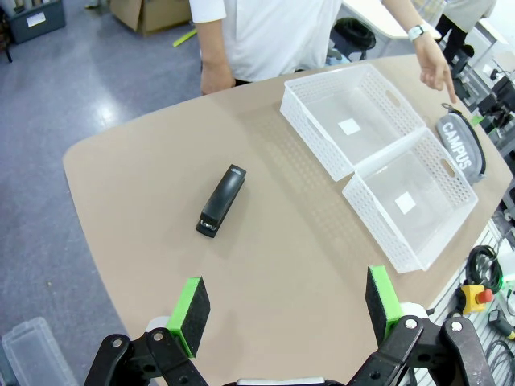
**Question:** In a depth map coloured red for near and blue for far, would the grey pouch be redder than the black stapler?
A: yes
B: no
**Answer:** B

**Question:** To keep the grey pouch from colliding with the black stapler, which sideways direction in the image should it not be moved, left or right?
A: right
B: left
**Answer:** B

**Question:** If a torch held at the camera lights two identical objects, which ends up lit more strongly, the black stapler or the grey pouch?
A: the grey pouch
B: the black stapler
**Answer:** B

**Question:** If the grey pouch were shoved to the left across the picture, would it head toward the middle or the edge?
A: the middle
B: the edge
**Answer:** A

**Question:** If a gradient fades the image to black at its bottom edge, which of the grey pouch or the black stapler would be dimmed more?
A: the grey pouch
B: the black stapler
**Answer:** B

